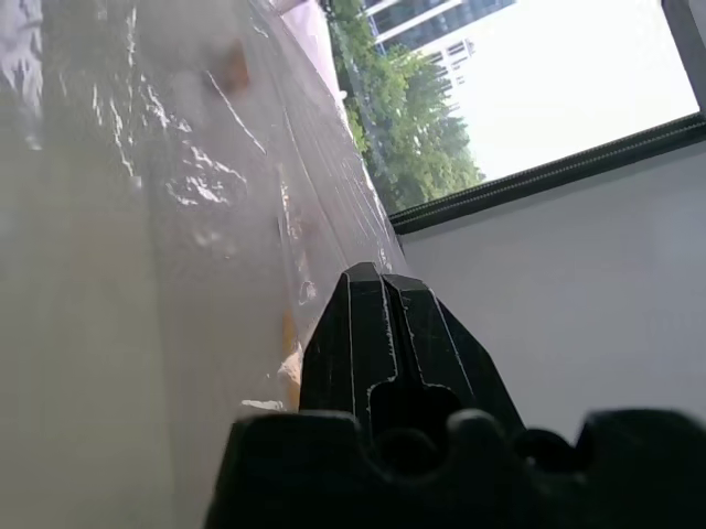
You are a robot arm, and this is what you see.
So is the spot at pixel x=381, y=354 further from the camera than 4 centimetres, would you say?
yes

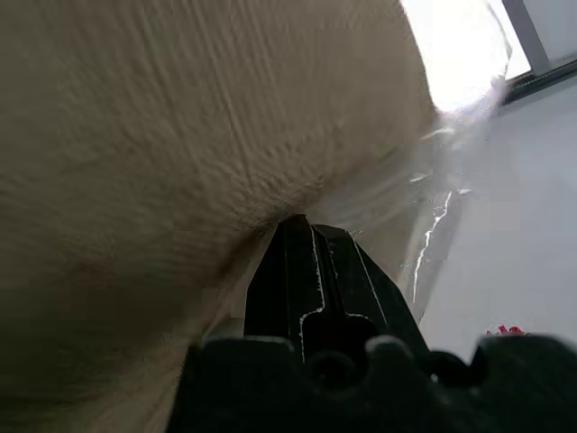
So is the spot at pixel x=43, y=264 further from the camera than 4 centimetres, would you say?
yes

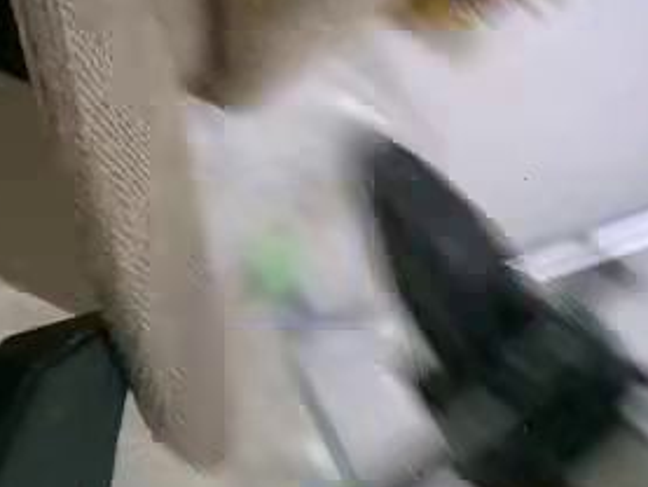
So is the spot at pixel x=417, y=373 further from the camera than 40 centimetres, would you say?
no

